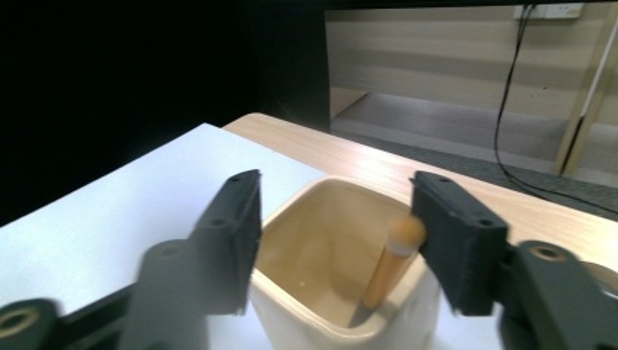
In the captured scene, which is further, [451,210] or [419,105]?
[419,105]

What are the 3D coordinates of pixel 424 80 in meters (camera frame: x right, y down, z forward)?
(0.500, -0.400, 1.356)

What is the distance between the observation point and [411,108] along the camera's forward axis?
1.853 meters

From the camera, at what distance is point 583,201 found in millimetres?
1115

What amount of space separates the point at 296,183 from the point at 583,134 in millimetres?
1247

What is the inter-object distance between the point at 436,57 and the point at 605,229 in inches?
45.22

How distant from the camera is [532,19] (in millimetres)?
1008

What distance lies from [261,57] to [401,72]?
25.10 inches

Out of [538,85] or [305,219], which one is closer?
[305,219]

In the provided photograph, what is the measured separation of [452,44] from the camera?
1.205 meters

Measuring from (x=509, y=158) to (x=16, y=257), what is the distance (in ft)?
5.174

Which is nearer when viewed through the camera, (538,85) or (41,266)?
(41,266)

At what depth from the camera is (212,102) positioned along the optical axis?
112.0cm

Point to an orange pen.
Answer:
(389,266)

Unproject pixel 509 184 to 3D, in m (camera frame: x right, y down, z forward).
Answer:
(0.798, 0.041, 1.250)

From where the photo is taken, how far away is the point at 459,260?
0.239ft

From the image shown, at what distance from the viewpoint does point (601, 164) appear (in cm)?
118.8

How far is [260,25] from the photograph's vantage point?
1.099 metres
